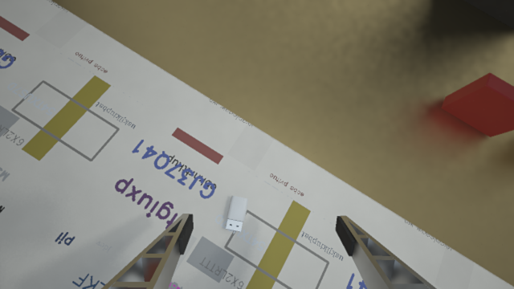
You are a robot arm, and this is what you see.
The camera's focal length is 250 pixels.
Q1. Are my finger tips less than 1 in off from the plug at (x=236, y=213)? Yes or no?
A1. No

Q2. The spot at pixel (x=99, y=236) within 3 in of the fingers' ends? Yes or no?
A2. No

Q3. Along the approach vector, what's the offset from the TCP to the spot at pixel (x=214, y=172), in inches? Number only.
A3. 3.6

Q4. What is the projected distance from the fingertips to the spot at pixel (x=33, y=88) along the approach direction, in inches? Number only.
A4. 4.6

